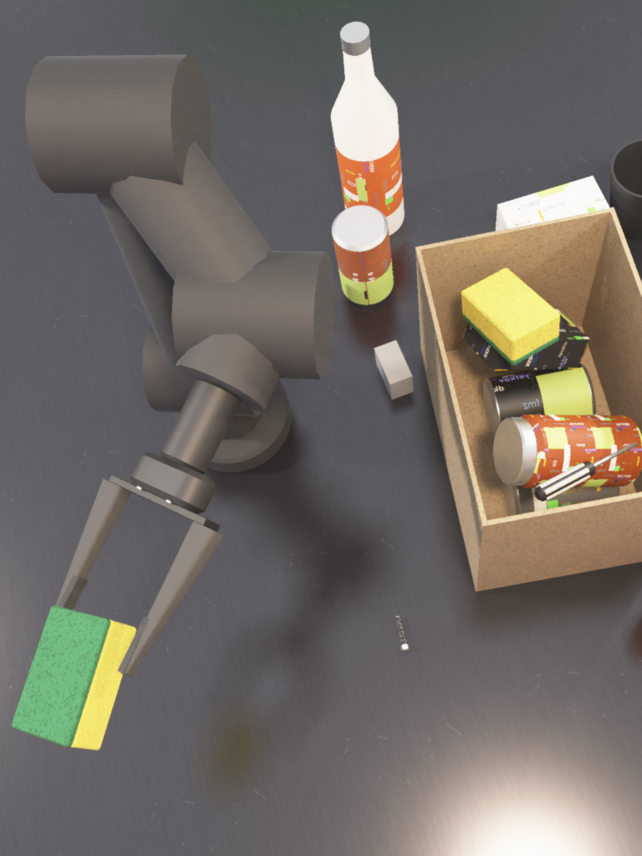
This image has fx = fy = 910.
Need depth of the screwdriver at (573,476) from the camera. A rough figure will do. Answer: 84 cm
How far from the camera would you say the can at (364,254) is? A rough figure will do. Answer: 105 cm
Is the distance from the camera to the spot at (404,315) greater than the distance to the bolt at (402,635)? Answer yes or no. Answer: yes
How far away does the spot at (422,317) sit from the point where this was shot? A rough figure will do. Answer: 99 cm
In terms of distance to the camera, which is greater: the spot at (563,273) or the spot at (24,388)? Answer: the spot at (24,388)
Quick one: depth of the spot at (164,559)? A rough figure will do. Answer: 104 cm
